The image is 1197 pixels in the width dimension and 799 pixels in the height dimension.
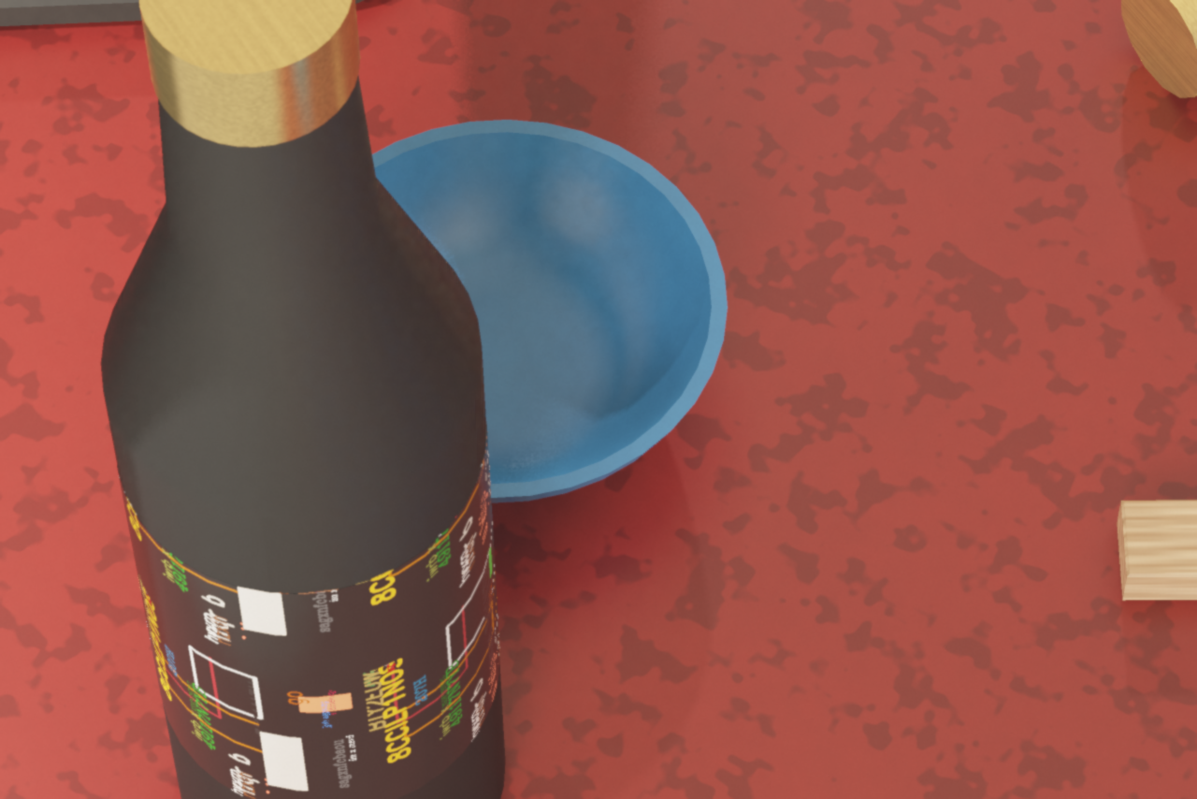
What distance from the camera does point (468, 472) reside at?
2.278 ft

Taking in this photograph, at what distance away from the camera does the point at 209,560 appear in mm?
688

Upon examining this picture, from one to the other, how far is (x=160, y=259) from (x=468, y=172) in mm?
203

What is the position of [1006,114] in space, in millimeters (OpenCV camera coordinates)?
(82, -58, 883)

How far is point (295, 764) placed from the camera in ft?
2.425

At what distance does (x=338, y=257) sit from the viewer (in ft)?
2.113

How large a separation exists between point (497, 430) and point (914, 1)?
136mm

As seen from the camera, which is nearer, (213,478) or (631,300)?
(213,478)

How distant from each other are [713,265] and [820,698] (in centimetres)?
8.6

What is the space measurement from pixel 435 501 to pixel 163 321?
56mm

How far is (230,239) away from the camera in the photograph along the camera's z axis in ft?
2.085

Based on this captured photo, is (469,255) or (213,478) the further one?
(469,255)

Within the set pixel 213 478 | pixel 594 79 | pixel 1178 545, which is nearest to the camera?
pixel 213 478

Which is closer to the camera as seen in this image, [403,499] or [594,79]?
[403,499]

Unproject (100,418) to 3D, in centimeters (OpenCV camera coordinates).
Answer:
(-9.6, 0.4, 84.5)

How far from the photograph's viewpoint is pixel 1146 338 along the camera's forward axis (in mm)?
853

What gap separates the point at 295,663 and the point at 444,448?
54 millimetres

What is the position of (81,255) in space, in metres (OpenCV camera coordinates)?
(-0.102, -0.028, 0.866)

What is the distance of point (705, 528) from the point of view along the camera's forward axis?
83.1 cm

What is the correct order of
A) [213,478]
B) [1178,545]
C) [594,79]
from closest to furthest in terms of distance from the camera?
[213,478]
[1178,545]
[594,79]

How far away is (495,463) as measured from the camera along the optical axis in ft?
2.736

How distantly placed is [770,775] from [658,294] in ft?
0.332

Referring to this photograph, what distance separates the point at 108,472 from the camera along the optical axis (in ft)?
2.752
